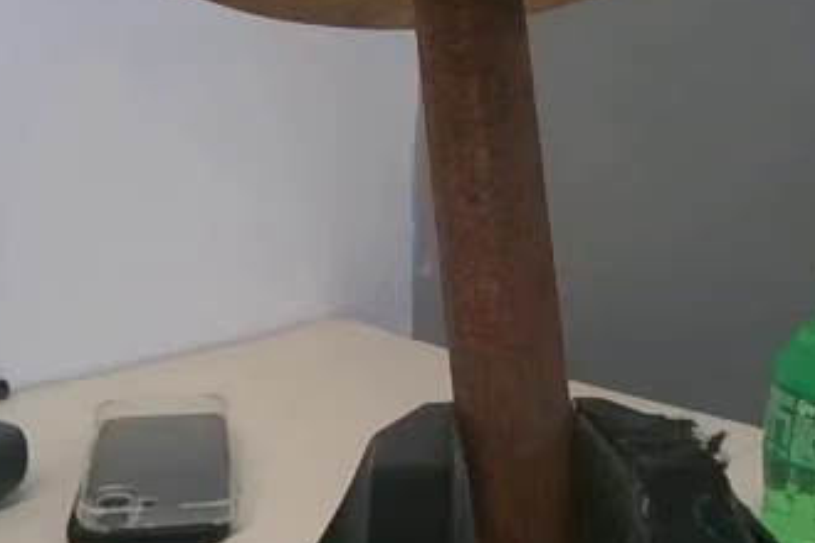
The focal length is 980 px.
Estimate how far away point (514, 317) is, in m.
0.095
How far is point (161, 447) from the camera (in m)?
0.554
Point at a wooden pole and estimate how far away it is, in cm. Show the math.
Position in the image: (487, 169)
Opposite edges: (455, 385), (563, 373)
Apparent size = √((563 - 455)² + (385 - 373)²) = 109 px
Real size ≈ 1.1 cm
Depth = focal length · real size / apparent size = 980 · 1.1 / 109 = 9.9 cm
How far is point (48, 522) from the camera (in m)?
0.490
